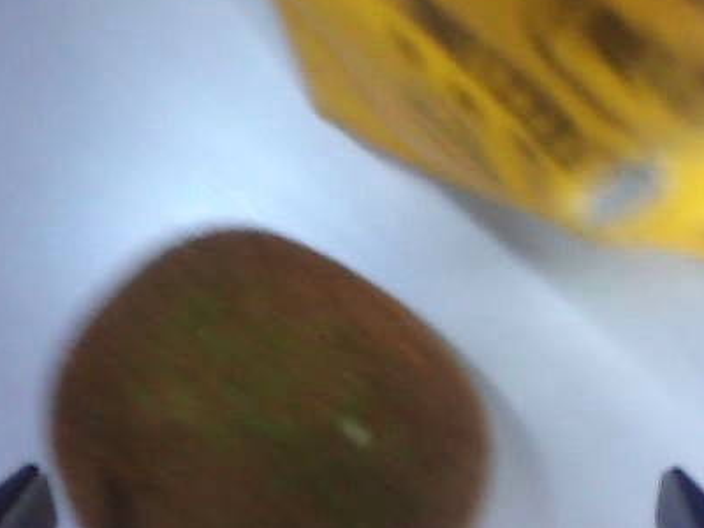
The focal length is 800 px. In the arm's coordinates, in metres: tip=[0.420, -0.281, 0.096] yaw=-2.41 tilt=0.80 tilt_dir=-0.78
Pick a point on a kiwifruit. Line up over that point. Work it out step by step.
Kiwifruit: at (270, 412)
Spot straight below the gripper: (373, 464)
Offset right in the picture: about -0.014 m
Offset up in the picture: about 0.007 m
Picture right, in the arm's axes = (cos(yaw), sin(yaw)) = (cos(-2.41), sin(-2.41)) = (-0.744, -0.668)
Picture up, in the arm's axes = (-sin(yaw), cos(yaw)) = (0.668, -0.744)
Move = offset right * picture right + offset up * picture up = -0.014 * (-0.744, -0.668) + 0.007 * (0.668, -0.744) = (0.015, 0.004) m
Goal = tip + move = (0.420, -0.281) + (0.015, 0.004) = (0.435, -0.277) m
Distance to move = sqrt(0.015^2 + 0.004^2) = 0.016 m
Lined up before the move (within 0.02 m)? 0.016 < 0.02, so yes
